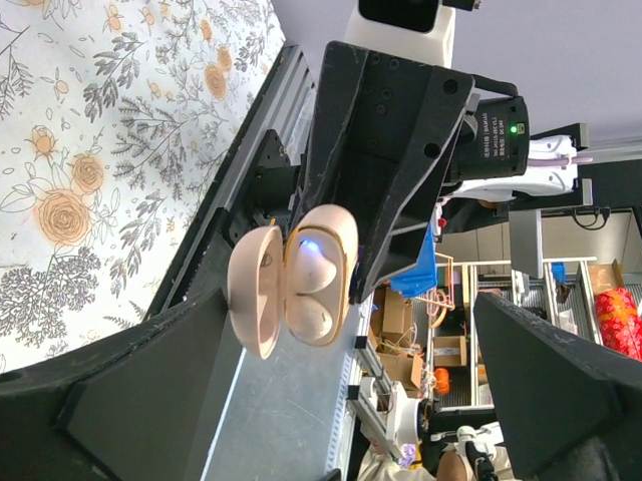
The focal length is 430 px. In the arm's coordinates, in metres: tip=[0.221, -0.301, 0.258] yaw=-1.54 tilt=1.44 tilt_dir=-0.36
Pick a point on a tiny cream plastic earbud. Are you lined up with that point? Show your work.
Tiny cream plastic earbud: at (314, 270)
Where the gripper would land if lowered vertically: (325, 300)
Error right in the picture ≈ -0.011 m
Error up in the picture ≈ 0.008 m
Picture right, in the arm's axes = (cos(yaw), sin(yaw)) = (cos(-1.54), sin(-1.54)) = (0.031, -1.000)
Picture up, in the arm's axes = (-sin(yaw), cos(yaw)) = (1.000, 0.031)
Move = error right · picture right + error up · picture up = -0.011 · (0.031, -1.000) + 0.008 · (1.000, 0.031) = (0.008, 0.011) m
New position = tip + move = (0.221, -0.301) + (0.008, 0.011) = (0.229, -0.290) m
Length of the move = √(0.008² + 0.011²) = 0.014 m
Lined up (within 0.02 m)? 0.014 < 0.02, so yes
